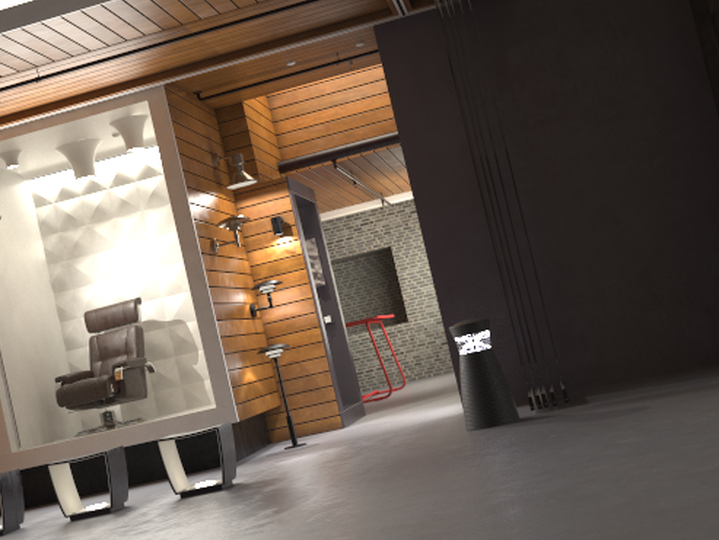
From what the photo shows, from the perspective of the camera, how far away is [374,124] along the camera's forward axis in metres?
12.9

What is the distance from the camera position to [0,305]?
10.6 m

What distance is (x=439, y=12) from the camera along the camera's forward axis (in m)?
8.90

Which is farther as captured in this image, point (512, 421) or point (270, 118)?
point (270, 118)

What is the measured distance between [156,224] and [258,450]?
2293 mm

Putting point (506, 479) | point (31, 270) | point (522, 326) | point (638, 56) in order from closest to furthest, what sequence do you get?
1. point (506, 479)
2. point (522, 326)
3. point (638, 56)
4. point (31, 270)

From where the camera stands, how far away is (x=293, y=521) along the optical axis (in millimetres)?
5656

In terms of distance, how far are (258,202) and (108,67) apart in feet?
8.63

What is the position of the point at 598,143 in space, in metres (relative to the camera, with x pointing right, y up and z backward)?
(1.75, 0.93, -9.69)

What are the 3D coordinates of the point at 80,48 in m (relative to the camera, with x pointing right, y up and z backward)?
(-1.89, 1.50, -8.66)

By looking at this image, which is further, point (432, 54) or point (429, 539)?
point (432, 54)

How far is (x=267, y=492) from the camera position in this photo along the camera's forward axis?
7.21m

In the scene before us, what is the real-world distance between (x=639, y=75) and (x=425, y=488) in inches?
191

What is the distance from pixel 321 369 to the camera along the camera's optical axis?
1152 cm

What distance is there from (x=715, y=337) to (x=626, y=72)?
204cm

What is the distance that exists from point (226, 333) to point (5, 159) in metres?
2.45

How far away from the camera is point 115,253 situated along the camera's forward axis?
1176cm

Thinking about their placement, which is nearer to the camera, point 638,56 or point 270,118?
point 638,56

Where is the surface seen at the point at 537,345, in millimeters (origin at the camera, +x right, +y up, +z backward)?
(1312, -559, -9708)

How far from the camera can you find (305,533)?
520 cm

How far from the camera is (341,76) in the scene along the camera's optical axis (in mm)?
12997

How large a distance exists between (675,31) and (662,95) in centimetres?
47

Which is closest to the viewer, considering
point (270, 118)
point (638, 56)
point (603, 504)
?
point (603, 504)
